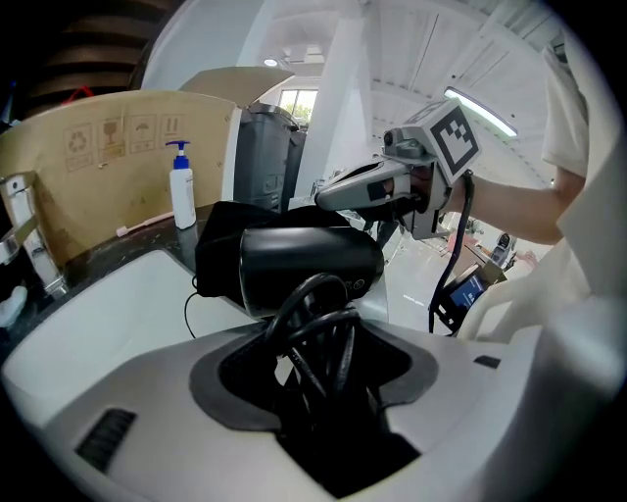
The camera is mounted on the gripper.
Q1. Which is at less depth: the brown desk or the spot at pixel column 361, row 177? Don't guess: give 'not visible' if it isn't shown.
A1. not visible

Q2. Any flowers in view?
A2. no

